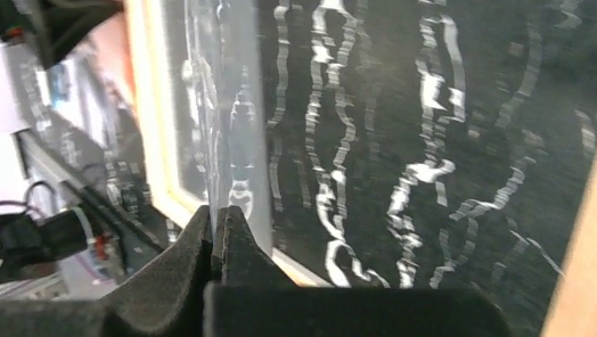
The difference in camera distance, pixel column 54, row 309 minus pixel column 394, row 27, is -19.5 cm.
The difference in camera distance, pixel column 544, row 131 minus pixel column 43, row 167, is -59.5 cm.
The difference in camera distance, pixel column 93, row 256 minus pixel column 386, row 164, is 44.0 cm.
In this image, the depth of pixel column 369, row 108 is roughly 25.2 cm.
